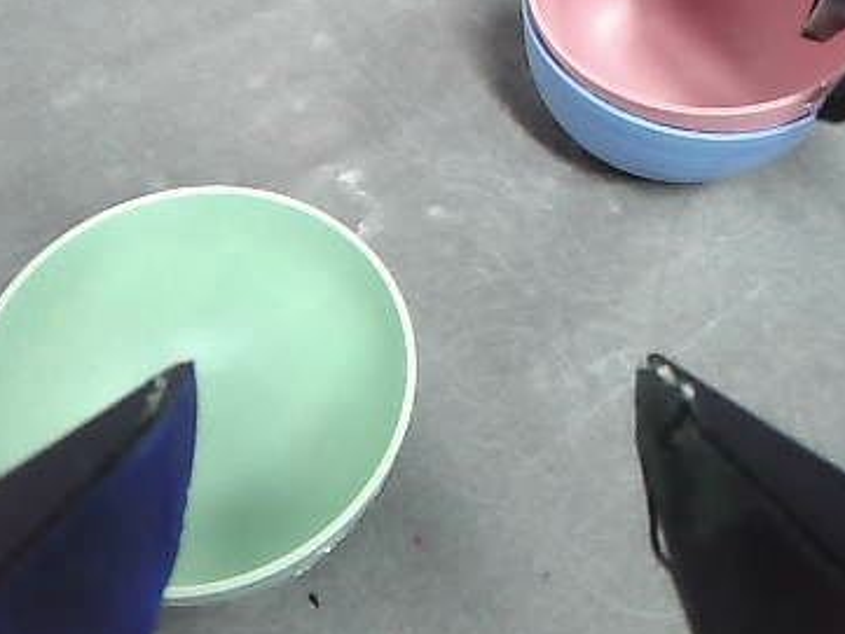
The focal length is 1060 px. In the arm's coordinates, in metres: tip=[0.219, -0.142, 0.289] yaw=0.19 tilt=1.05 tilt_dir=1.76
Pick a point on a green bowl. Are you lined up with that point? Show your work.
Green bowl: at (249, 284)
Where the gripper would land if it went straight down: below the image
Offset right in the image ≈ -0.066 m
Offset up in the image ≈ 0.172 m
Image right, in the arm's axes = (cos(yaw), sin(yaw)) = (cos(0.19), sin(0.19)) = (0.982, 0.189)
Image up, in the arm's axes = (-sin(yaw), cos(yaw)) = (-0.189, 0.982)
Move = offset right · image right + offset up · image up = -0.066 · (0.982, 0.189) + 0.172 · (-0.189, 0.982) = (-0.097, 0.156) m
Goal = tip + move = (0.219, -0.142) + (-0.097, 0.156) = (0.122, 0.014) m
Distance to move = √((-0.097)² + 0.156²) = 0.184 m
Lined up (within 0.02 m)? 0.184 ≥ 0.02, so no
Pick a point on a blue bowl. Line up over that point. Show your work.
Blue bowl: at (661, 153)
Where the gripper would land if it went straight down: below the image
Offset right in the image ≈ 0.105 m
Offset up in the image ≈ 0.231 m
Image right, in the arm's axes = (cos(yaw), sin(yaw)) = (cos(0.19), sin(0.19)) = (0.982, 0.189)
Image up, in the arm's axes = (-sin(yaw), cos(yaw)) = (-0.189, 0.982)
Move = offset right · image right + offset up · image up = 0.105 · (0.982, 0.189) + 0.231 · (-0.189, 0.982) = (0.059, 0.247) m
Goal = tip + move = (0.219, -0.142) + (0.059, 0.247) = (0.278, 0.105) m
Distance to move = √(0.059² + 0.247²) = 0.254 m
Lined up before the move (within 0.02 m)? 0.254 ≥ 0.02, so no
